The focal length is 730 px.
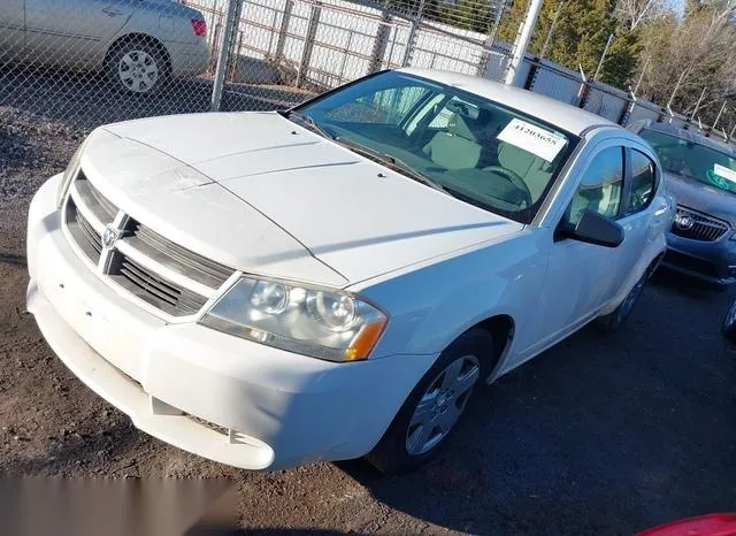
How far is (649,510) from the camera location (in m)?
3.54

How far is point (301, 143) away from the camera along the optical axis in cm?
375

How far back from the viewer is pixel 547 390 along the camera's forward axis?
451 centimetres

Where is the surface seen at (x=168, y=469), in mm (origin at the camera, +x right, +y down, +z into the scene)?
(-803, 812, 2932)

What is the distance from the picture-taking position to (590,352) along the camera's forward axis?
5.33m

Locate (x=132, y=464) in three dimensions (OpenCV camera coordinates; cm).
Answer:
(-94, 78, 291)

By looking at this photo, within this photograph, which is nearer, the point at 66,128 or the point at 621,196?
the point at 621,196

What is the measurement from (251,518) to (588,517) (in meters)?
1.58

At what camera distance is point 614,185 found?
439 cm

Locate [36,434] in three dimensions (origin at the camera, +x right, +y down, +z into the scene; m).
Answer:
(-1.33, 0.67, 2.93)

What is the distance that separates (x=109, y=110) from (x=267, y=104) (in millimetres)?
2687

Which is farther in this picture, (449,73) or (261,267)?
(449,73)

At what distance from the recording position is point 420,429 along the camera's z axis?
3129 mm

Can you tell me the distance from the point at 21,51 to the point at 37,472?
5891 millimetres

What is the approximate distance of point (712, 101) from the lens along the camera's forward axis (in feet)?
165

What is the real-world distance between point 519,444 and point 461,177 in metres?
1.41

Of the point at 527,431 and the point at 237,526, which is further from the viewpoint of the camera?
the point at 527,431

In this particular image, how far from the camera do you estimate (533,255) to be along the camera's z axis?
10.9 ft

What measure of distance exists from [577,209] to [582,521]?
1.53 m

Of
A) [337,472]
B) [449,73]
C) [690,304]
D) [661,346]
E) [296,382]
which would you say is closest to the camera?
[296,382]

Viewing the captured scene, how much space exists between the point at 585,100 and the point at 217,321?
17703 mm

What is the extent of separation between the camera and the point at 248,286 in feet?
8.23

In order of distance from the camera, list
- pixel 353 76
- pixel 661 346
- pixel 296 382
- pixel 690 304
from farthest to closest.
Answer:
pixel 353 76 → pixel 690 304 → pixel 661 346 → pixel 296 382
